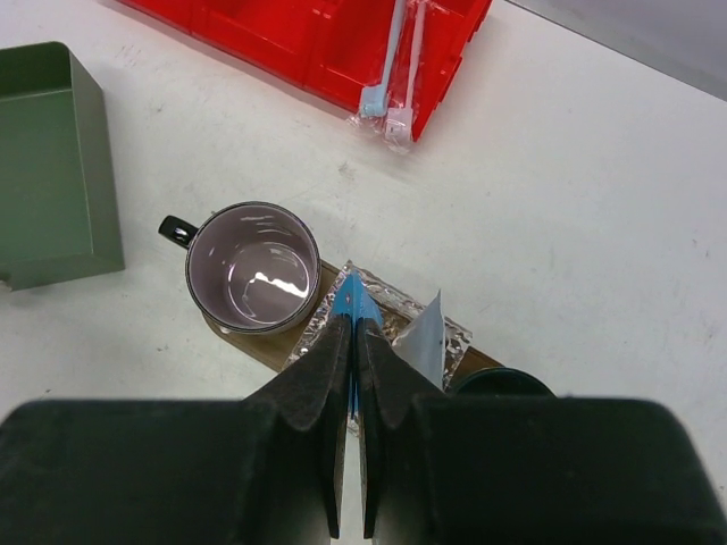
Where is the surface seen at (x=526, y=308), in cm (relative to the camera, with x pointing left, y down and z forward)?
(-15.5, 3.5, 41.8)

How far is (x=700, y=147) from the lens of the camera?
0.463m

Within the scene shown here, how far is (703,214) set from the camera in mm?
448

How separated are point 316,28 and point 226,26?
0.295 ft

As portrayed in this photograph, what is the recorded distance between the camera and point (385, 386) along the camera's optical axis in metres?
0.086

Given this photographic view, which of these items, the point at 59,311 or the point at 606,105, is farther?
the point at 606,105

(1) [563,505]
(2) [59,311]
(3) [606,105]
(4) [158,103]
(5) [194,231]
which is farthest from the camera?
(3) [606,105]

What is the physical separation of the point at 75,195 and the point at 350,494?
36.7cm

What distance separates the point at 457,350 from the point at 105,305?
311 mm

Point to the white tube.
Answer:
(425,330)

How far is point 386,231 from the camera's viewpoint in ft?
1.396

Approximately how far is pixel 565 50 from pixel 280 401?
0.530 m

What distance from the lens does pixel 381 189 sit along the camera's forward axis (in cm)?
43.3

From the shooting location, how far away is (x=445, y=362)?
0.293 metres

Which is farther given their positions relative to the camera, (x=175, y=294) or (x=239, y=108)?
(x=239, y=108)

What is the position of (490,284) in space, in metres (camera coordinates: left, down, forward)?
(-0.121, 0.013, 0.421)

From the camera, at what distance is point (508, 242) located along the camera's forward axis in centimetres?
43.0

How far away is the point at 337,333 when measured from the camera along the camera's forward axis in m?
0.123
